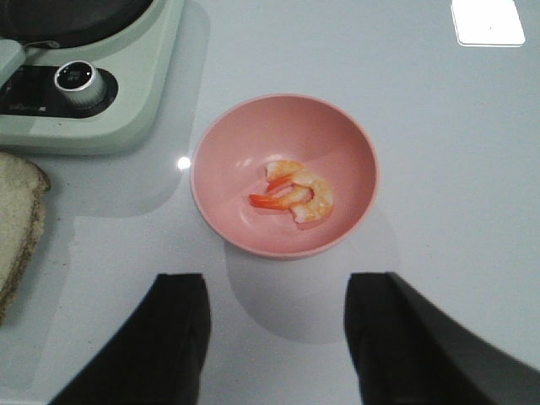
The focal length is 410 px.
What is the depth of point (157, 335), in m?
0.087
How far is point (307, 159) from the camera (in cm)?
34.6
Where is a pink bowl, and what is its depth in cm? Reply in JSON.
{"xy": [293, 126], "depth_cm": 34.1}
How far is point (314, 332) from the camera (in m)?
0.306
